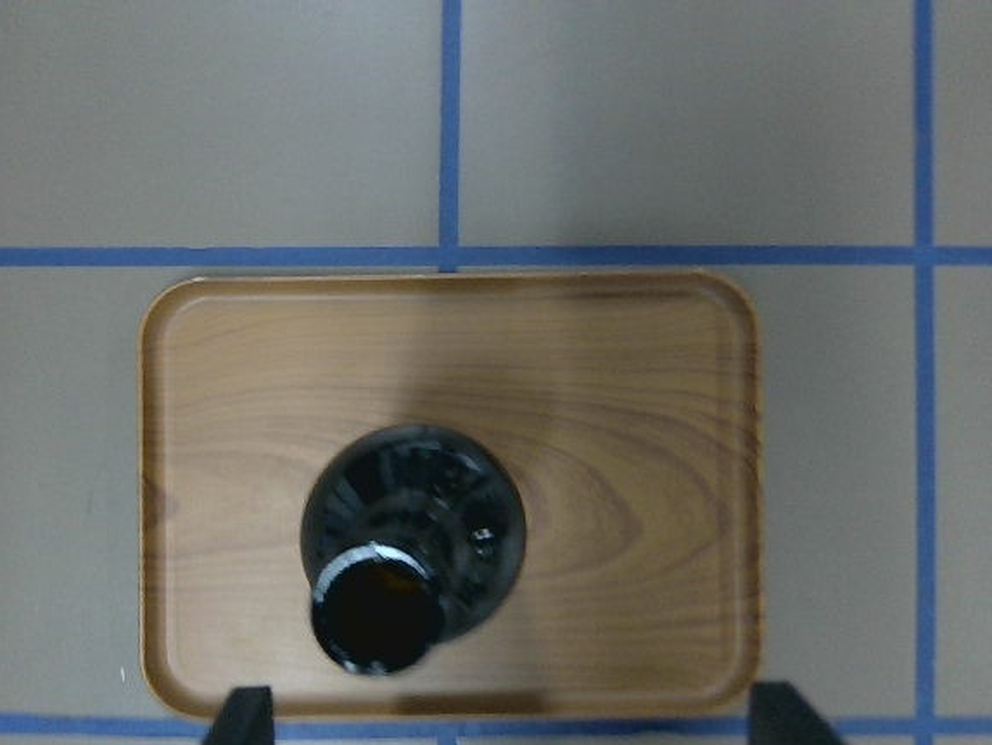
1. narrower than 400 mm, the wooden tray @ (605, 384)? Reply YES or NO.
YES
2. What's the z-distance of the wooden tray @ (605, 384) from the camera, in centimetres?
Around 40.7 cm.
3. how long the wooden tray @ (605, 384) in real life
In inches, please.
I'd guess 12.3 in.
